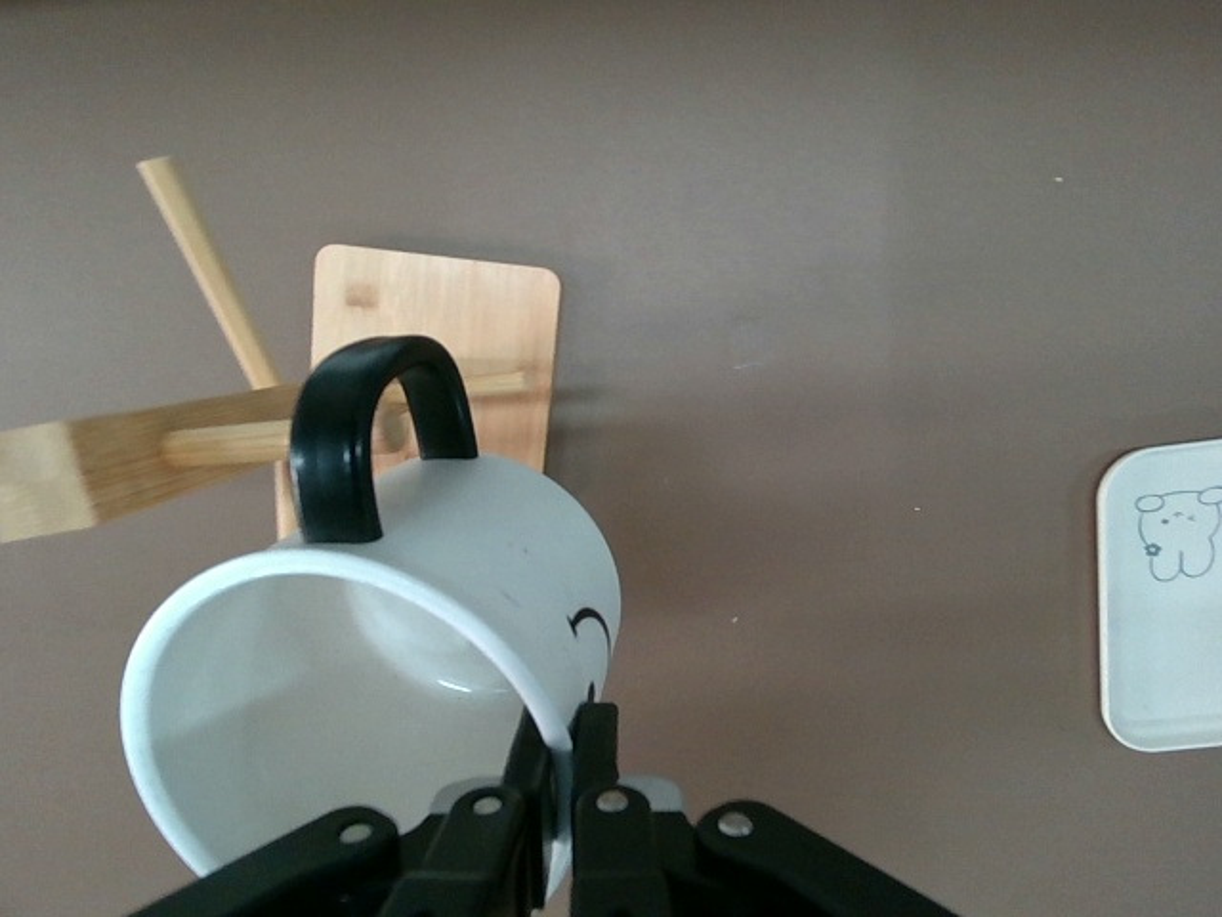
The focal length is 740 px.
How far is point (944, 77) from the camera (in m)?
0.449
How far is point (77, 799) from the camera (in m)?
0.564
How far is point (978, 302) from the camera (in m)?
0.472
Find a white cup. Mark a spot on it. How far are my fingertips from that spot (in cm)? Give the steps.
Where the fingertips would meet: at (570, 746), depth ≈ 16.4 cm
White cup: at (358, 663), depth ≈ 21.4 cm
Forward = object depth - fingertip depth = 21.4 - 16.4 = 5.0 cm
Right of the fingertips ≈ -6.5 cm
Down from the fingertips ≈ -0.5 cm
Total distance = √(forward² + right² + down²) = √(5.0² + (-6.5)² + (-0.5)²) = 8.2 cm
